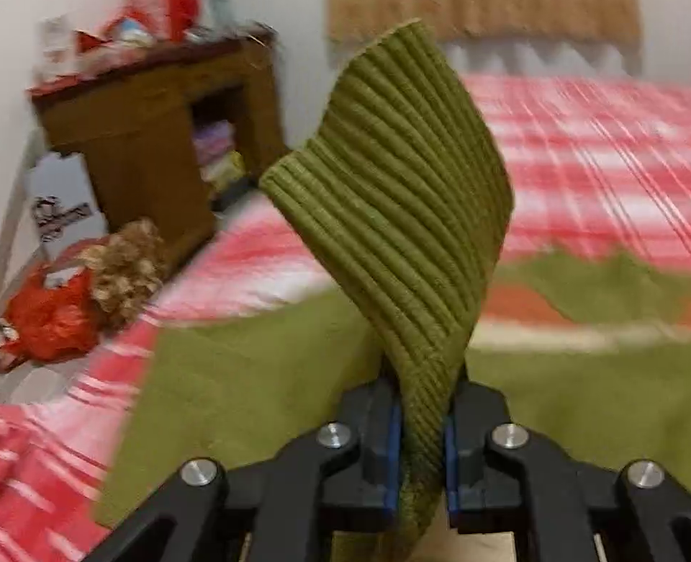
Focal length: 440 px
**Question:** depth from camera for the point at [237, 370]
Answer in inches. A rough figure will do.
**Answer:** ~9 inches

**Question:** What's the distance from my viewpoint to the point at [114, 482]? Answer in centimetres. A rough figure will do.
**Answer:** ~18 centimetres

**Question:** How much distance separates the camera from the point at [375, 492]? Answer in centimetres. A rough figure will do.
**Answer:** ~7 centimetres

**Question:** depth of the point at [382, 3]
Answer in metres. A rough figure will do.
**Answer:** ~1.59 metres

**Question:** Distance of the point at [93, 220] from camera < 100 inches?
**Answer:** yes

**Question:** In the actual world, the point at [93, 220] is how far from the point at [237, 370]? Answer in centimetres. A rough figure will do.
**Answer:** ~136 centimetres

